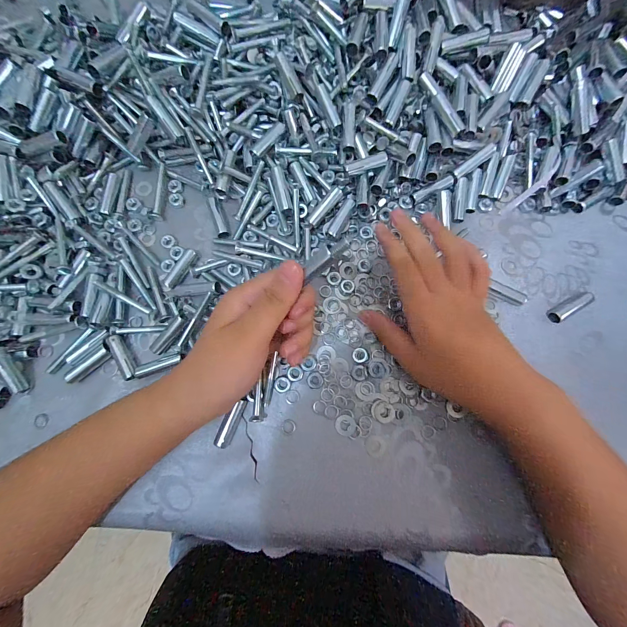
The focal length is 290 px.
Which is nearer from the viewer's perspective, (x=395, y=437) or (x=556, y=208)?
(x=395, y=437)

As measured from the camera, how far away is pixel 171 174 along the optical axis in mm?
279

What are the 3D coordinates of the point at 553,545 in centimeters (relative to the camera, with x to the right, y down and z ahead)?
(17.7, 17.1, 21.0)

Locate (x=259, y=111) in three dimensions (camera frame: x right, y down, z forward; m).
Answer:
(-0.052, -0.192, 0.272)

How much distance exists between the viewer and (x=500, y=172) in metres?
0.268

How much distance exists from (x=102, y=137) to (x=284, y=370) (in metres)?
0.277

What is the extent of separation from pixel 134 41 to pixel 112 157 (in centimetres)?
9.9

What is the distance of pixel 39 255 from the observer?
0.250m

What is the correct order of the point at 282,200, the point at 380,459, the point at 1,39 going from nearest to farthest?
1. the point at 380,459
2. the point at 282,200
3. the point at 1,39

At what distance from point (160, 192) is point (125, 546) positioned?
58.3 centimetres

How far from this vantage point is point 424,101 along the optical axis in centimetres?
26.1

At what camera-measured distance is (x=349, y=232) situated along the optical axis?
0.267 meters

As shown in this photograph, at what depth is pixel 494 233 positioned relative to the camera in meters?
0.274

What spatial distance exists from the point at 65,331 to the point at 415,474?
0.318 m

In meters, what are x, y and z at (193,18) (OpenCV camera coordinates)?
(-0.108, -0.266, 0.258)

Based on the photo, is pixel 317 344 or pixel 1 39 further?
pixel 1 39

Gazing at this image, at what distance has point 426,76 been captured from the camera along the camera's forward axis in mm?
254

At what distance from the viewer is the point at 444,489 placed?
227 millimetres

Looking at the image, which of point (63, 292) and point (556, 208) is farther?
point (556, 208)

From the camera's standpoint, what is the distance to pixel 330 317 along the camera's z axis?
253 mm

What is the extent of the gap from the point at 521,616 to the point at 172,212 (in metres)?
1.340

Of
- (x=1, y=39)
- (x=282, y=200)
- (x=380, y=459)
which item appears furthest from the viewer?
(x=1, y=39)

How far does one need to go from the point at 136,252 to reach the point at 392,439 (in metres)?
0.279
